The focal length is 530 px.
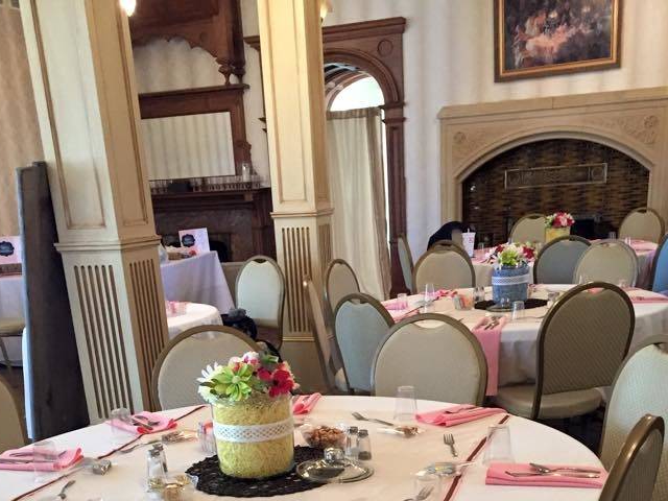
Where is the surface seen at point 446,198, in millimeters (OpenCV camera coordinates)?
(1331, -613, 6261)

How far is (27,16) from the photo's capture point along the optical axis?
2.24 meters

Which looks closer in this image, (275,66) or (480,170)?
(275,66)

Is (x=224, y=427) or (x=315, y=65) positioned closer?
(x=224, y=427)

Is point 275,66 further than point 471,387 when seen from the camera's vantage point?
Yes

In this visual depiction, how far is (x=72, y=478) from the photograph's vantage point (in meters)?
1.31

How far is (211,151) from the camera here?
6.84 metres

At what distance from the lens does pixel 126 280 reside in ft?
7.64

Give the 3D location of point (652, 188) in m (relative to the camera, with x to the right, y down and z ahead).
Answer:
(3.34, -0.65, 5.56)

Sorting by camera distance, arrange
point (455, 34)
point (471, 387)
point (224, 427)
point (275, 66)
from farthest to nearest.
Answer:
point (455, 34) → point (275, 66) → point (471, 387) → point (224, 427)

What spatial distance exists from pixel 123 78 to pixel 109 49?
132 mm

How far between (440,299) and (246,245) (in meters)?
4.10

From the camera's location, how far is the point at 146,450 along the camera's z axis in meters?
1.43

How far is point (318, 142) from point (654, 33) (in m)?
4.04

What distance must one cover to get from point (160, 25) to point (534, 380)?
6206 millimetres

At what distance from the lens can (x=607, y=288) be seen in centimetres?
209

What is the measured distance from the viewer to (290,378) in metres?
1.25

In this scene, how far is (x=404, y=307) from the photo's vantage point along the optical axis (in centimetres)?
294

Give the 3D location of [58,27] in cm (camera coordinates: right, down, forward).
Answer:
(-116, -94, 221)

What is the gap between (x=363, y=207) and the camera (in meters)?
7.28

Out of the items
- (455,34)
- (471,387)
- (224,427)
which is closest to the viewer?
(224,427)

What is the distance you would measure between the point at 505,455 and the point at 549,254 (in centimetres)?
298

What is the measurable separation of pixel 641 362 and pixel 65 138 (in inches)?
91.2
